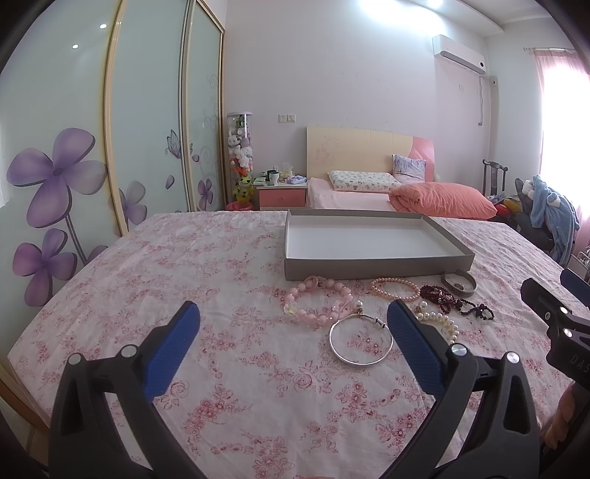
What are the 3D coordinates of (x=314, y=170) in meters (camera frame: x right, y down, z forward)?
(0.208, -0.727, 2.256)

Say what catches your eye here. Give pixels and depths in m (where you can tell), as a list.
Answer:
- empty grey tray [375,265]: 0.300 m
- silver bangle [360,340]
- pink bead bracelet [319,302]
- pink pearl bracelet [394,289]
- silver cuff [457,287]: 0.279 m
- white pearl bracelet [439,317]

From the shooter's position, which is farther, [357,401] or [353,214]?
[353,214]

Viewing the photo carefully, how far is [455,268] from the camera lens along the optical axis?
0.308 meters

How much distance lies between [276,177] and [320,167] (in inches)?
18.69

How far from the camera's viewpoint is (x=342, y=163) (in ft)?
7.311

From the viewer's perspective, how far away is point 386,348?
0.202 m

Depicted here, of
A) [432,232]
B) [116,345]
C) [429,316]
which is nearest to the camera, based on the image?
[116,345]

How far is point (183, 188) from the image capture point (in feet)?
4.825

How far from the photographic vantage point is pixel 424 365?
66mm

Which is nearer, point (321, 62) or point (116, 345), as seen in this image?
point (116, 345)

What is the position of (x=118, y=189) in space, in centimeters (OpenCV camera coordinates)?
(-75.3, -21.9, 73.9)

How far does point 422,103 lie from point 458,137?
2.189 ft

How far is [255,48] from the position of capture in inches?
67.95

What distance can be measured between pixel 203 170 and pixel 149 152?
780 mm

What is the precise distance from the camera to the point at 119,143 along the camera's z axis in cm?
73.6

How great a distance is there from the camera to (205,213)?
57.3 cm

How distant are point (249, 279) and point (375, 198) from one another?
166.8cm
